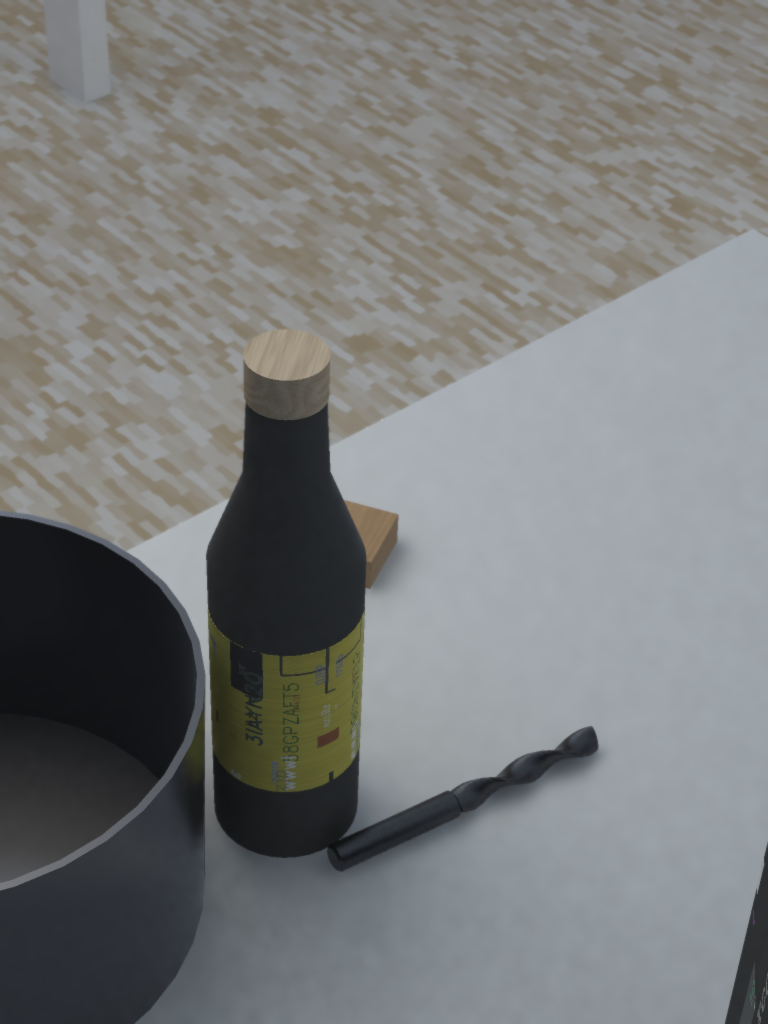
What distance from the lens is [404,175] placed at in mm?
2635

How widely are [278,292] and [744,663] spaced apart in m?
1.563

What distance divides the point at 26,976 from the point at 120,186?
198.7 cm

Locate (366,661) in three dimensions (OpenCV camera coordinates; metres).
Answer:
(-0.008, 0.067, 0.917)

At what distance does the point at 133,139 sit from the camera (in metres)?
2.682

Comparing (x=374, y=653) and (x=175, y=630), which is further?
(x=374, y=653)

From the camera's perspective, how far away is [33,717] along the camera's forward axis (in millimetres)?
878

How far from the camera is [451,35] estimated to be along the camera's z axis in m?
2.931

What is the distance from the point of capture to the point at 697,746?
88.4cm

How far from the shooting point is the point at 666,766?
87.4cm

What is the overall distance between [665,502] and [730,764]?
0.174 metres

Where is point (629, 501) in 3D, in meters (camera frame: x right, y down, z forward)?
(0.121, -0.005, 1.008)

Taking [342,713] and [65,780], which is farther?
[65,780]

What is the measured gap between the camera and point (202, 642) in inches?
36.32

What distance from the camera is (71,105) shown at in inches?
108.03

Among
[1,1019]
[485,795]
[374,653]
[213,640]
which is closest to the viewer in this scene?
[1,1019]

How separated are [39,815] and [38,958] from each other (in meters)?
0.142

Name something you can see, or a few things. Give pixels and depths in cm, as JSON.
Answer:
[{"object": "bottle", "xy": [286, 616], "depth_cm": 74.1}]
